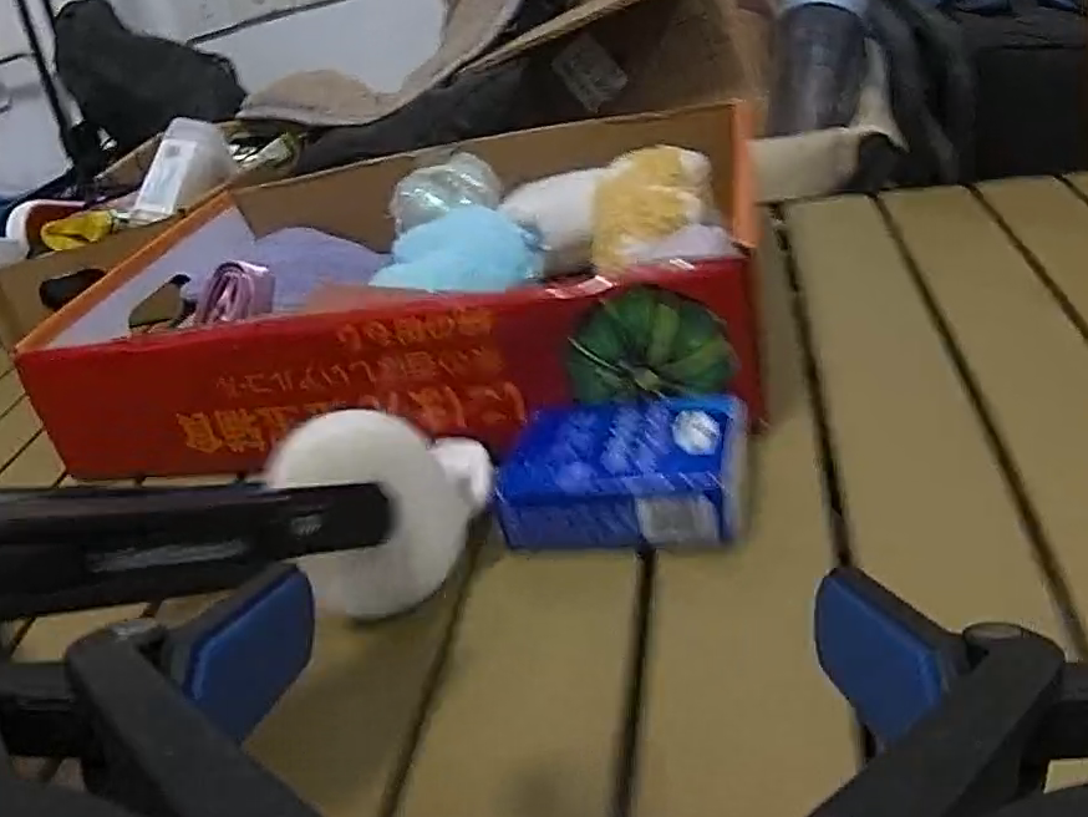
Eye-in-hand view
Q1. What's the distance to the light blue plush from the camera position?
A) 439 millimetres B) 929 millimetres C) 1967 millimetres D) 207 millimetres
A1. A

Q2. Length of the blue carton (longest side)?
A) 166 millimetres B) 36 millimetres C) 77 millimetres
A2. C

